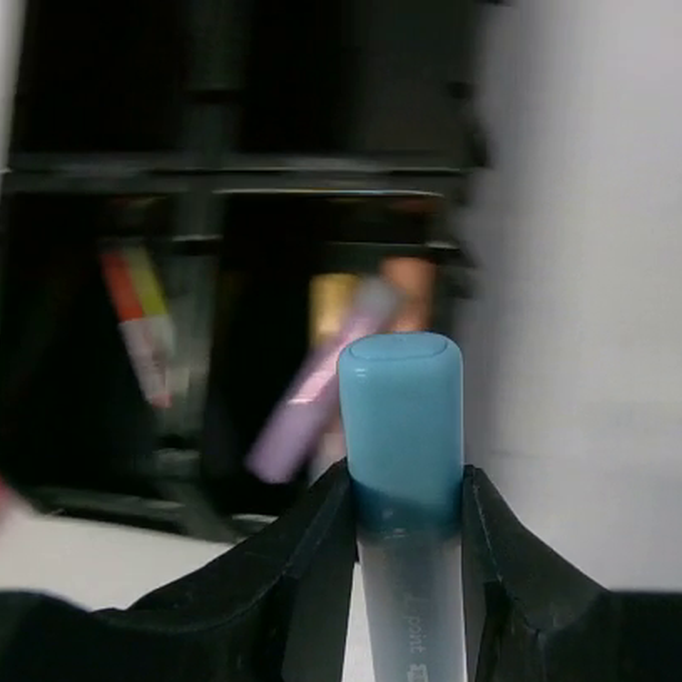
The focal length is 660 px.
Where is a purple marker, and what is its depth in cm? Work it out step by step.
Position in the image: (306, 408)
Opposite edges: (262, 480), (384, 282)
Span in the image = √((384 - 262)² + (480 - 282)²) = 233 px
Actual span ≈ 11.8 cm
Distance = focal length · actual span / span in the image = 660 · 11.8 / 233 = 33.4 cm
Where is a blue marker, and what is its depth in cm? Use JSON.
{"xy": [403, 380], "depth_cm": 12.0}
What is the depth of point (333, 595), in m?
0.109
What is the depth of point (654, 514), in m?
0.325
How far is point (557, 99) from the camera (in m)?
0.345
